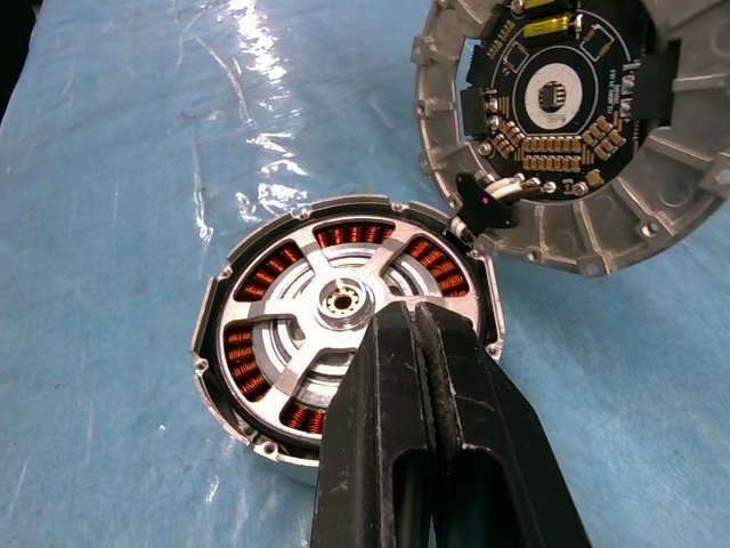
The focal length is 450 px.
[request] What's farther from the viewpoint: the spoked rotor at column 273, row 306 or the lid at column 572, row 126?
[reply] The spoked rotor.
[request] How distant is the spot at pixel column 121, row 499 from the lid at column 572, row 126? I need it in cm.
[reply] About 17.0 centimetres.
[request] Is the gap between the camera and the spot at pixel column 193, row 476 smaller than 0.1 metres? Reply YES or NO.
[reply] NO.
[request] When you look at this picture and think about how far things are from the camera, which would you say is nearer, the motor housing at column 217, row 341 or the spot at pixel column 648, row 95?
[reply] The spot at pixel column 648, row 95.
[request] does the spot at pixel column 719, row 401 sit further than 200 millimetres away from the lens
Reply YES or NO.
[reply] NO.
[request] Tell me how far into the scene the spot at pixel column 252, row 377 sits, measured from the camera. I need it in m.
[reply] About 0.130 metres.
